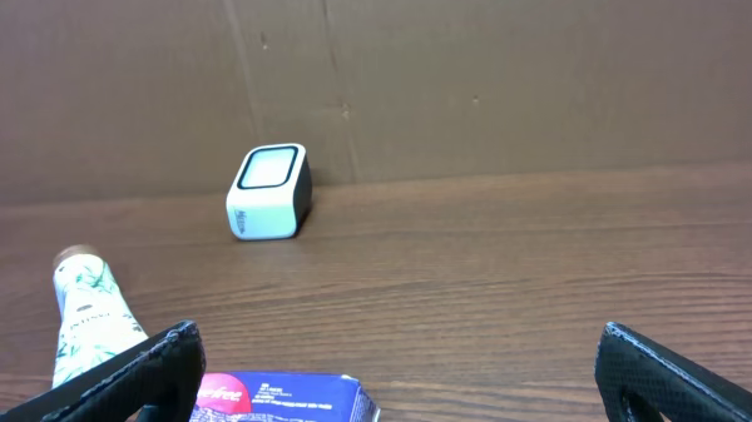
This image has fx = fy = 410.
For a student exercise: find the displacement, in the gripper frame, from the fingertips to the purple pack at 241,396. left by 8.9cm / down by 12.7cm / forward by 8.8cm
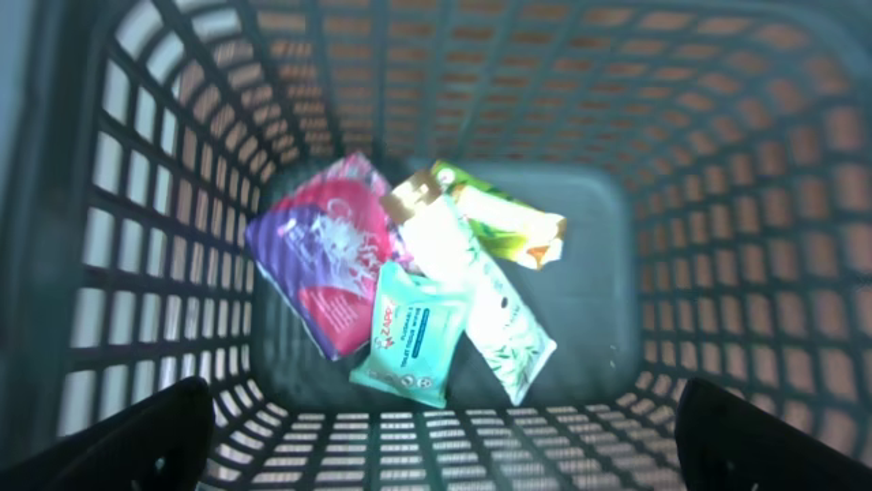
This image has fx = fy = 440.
For a student exercise: find the displacement, in the gripper frame, from the fingertips to the basket at 664,116. right by 17.2cm / up by 1.4cm / forward by 27.2cm
